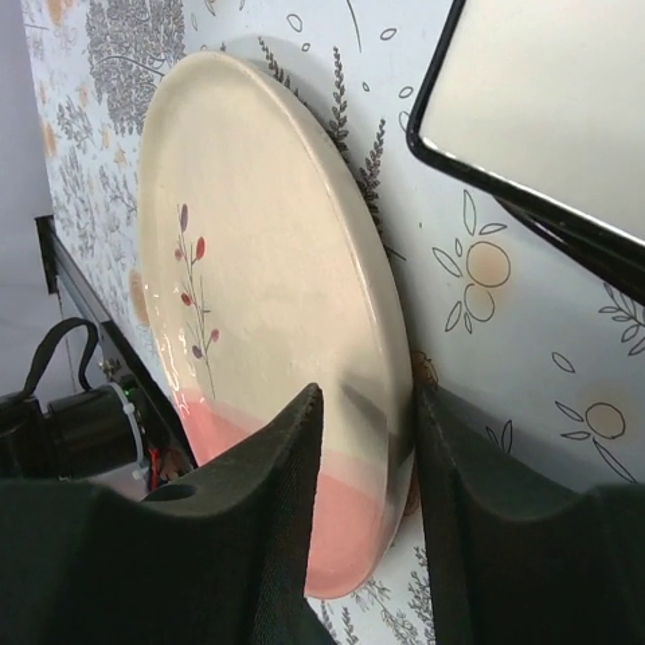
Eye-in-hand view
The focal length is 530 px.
<question>So how far away from us is the round cream plate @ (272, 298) in this picture, in centimetres?</question>
<answer>19.4</answer>
<question>Does the end effector need a leftward or rightward shift to align with the round cream plate?</question>
<answer>left</answer>
